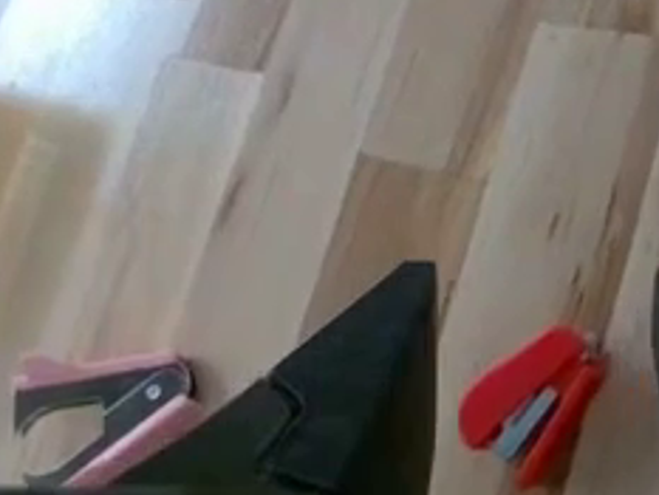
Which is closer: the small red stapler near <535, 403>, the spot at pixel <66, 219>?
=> the small red stapler near <535, 403>
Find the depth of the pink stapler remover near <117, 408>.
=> 28.7 cm
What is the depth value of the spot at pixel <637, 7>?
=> 24.3 cm
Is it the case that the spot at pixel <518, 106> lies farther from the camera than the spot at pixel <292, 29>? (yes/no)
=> no
